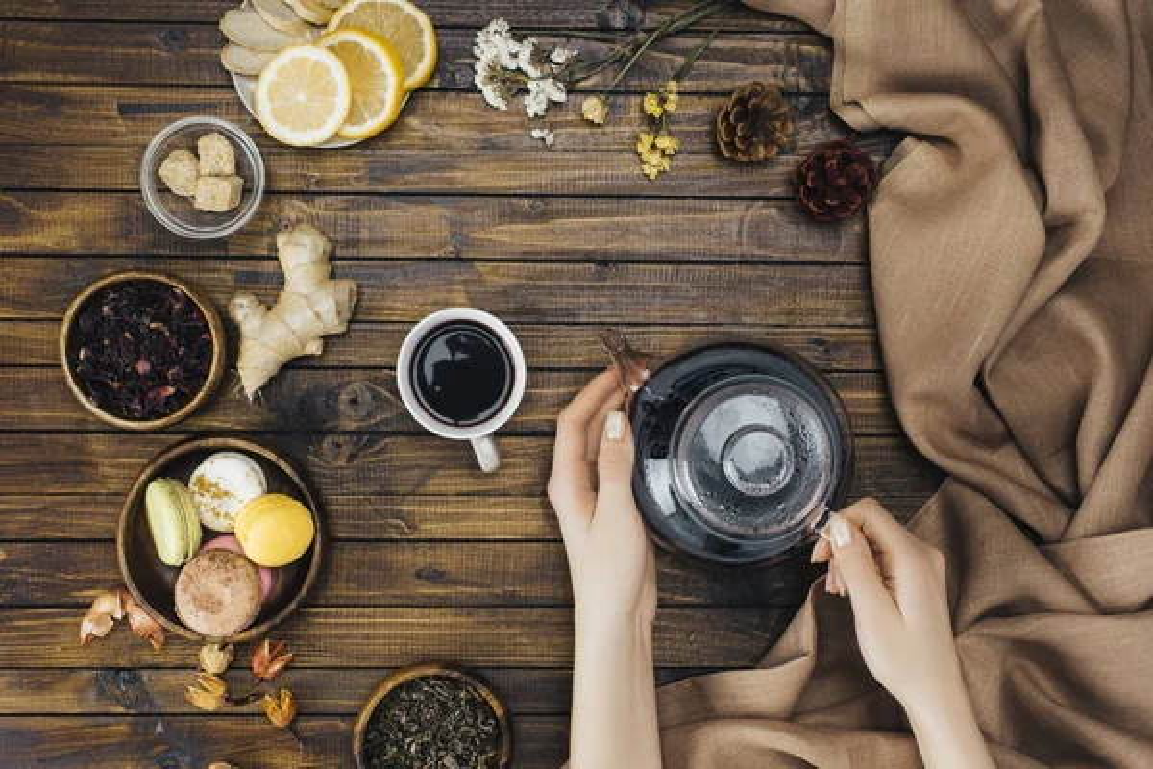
(1) I'm curious how long the ginger root located at (293, 310) is. Report lengths in centimetres. Roughly is fine. Don't use digits.
Solution: twelve centimetres
(2) Which of the teapot lid located at (752, 458) and the white ceramic cup located at (469, 431) is at the greater distance from the camera?
Solution: the white ceramic cup
(3) I'm curious how wide the ginger root located at (293, 310) is. Report lengths in centimetres. Roughly is fine. Don't use digits.
Solution: seven centimetres
(4) the white ceramic cup located at (469, 431), width
Report lengths in centimetres. Roughly is fine. Don't use digits.
Solution: eight centimetres
(5) To pick up the teapot lid located at (752, 458), how wide is it across? Report lengths in centimetres. Roughly is fine. Don't use digits.
Solution: nine centimetres
(6) I'm curious how wide the glass teapot located at (733, 446) is. Report lengths in centimetres. Roughly is fine. Don't use digits.
Solution: seventeen centimetres
(7) Looking at the picture, what's the actual width of the wooden bowl located at (164, 575)? Report lengths in centimetres. Roughly is fine. Don't use digits.
Solution: thirteen centimetres
